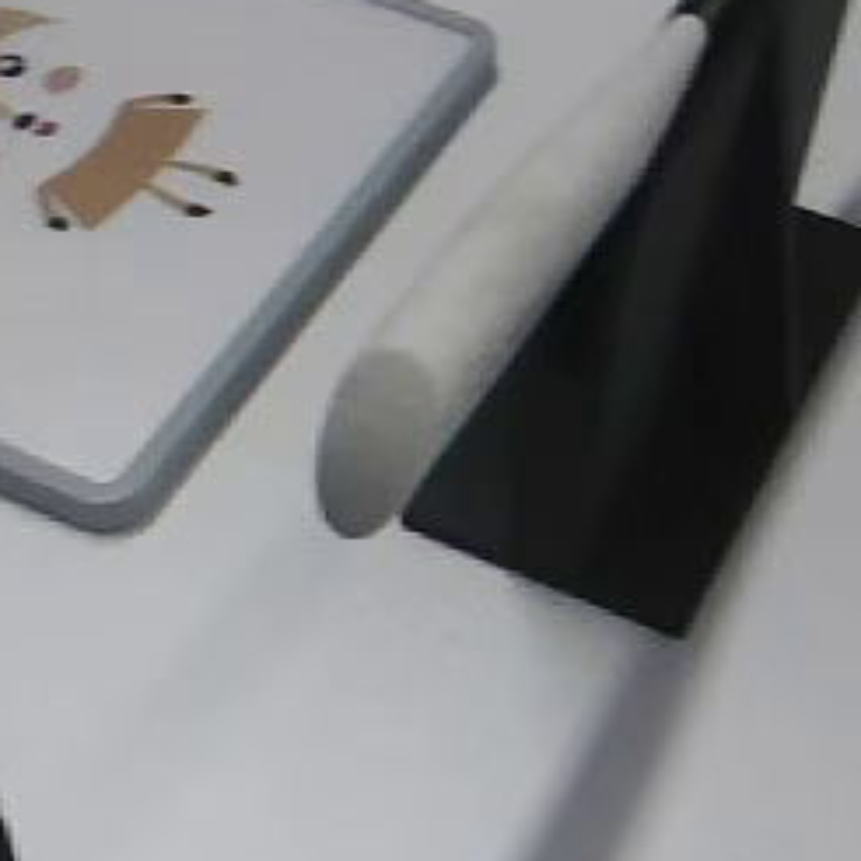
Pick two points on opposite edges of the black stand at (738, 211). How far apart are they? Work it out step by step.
Real size ≈ 16.6 cm
Edges: (542, 580), (846, 9)
Apparent size = √((846 - 542)² + (580 - 9)²) = 647 px
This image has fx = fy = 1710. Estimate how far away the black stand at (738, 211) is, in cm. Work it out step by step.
Depth = focal length × real size / apparent size = 1710 × 16.6 / 647 = 43.9 cm
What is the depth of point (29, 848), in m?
0.375
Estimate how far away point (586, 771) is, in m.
0.391
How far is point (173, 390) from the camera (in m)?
0.448
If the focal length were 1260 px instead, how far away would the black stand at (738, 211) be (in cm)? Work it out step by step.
Depth = focal length × real size / apparent size = 1260 × 16.6 / 647 = 32.3 cm
